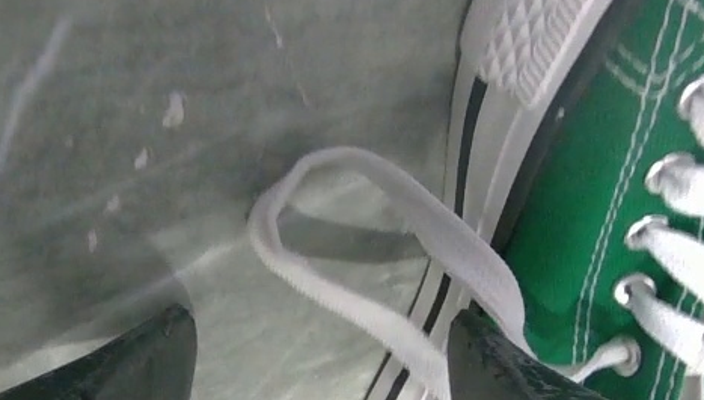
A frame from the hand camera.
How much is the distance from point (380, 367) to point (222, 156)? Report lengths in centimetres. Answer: ~11.6 centimetres.
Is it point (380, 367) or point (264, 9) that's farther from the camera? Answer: Point (380, 367).
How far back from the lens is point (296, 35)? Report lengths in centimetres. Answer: ~11.7 centimetres.
